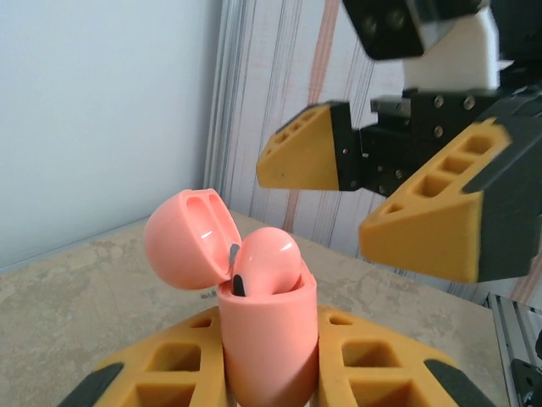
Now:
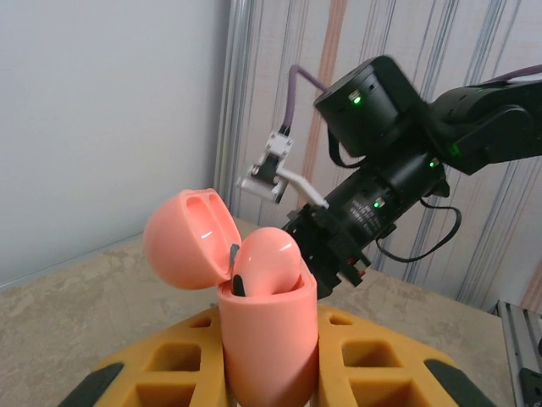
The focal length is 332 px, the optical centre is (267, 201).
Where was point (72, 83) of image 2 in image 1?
[57, 64]
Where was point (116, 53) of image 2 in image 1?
[104, 35]
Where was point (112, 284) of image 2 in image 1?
[98, 274]
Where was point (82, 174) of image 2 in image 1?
[68, 161]
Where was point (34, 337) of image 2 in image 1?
[15, 329]
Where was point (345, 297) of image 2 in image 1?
[337, 288]
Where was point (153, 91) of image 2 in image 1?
[143, 76]
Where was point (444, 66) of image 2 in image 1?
hidden
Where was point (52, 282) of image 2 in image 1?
[34, 272]
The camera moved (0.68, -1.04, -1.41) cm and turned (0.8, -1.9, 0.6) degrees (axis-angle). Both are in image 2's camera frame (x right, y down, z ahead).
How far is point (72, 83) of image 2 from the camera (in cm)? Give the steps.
In image 1: (57, 64)
Lens distortion: small
Corrected for the turn = (57, 64) rotated by (-0.8, 1.9, -0.6) degrees = (72, 74)
Disparity in y = 74 - 83 = -9 px, too small to triangulate
Estimated depth ≈ 59.8 cm
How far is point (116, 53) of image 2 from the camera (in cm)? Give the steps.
In image 1: (104, 35)
Lens distortion: small
Corrected for the turn = (104, 35) rotated by (-0.8, 1.9, -0.6) degrees = (117, 45)
Disparity in y = 45 - 53 = -8 px, too small to triangulate
Estimated depth ≈ 65.0 cm
